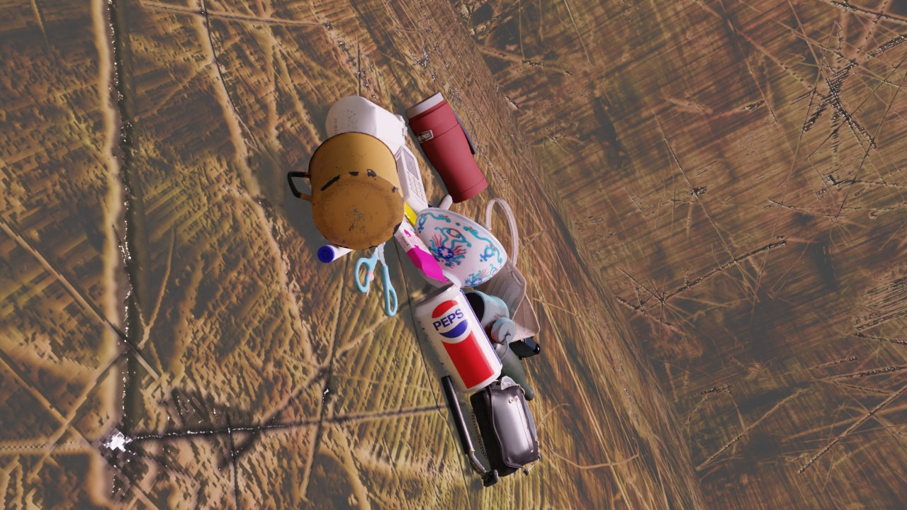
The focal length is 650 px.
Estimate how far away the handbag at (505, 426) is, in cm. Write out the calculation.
Opposite edges: (494, 382), (519, 468)
Actual size parallel to the image plane ≈ 11.8 cm
Apparent size = sqrt((519 - 494)^2 + (468 - 382)^2) = 90 px
Depth = focal length * actual size / apparent size = 650 * 11.8 / 90 = 85.2 cm
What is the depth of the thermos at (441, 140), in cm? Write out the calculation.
Opposite edges: (422, 100), (475, 195)
Actual size parallel to the image plane ≈ 20.9 cm
Apparent size = sqrt((475 - 422)^2 + (195 - 100)^2) = 109 px
Depth = focal length * actual size / apparent size = 650 * 20.9 / 109 = 124.6 cm
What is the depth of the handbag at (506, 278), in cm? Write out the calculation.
Opposite edges: (490, 200), (521, 340)
Actual size parallel to the image plane ≈ 22.1 cm
Apparent size = sqrt((521 - 490)^2 + (340 - 200)^2) = 143 px
Depth = focal length * actual size / apparent size = 650 * 22.1 / 143 = 100.5 cm
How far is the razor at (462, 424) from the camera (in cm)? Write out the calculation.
Opposite edges: (440, 379), (492, 485)
Actual size parallel to the image plane ≈ 14.6 cm
Apparent size = sqrt((492 - 440)^2 + (485 - 379)^2) = 118 px
Depth = focal length * actual size / apparent size = 650 * 14.6 / 118 = 80.4 cm
